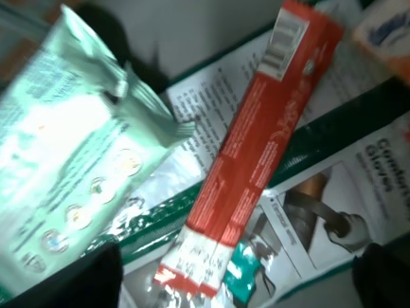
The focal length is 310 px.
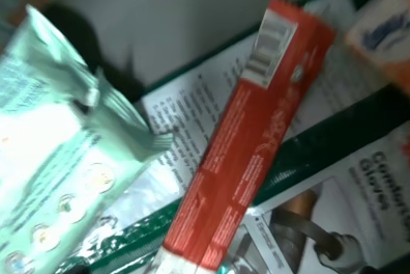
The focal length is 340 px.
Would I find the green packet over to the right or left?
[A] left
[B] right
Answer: A
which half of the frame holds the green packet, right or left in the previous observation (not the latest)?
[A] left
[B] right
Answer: A
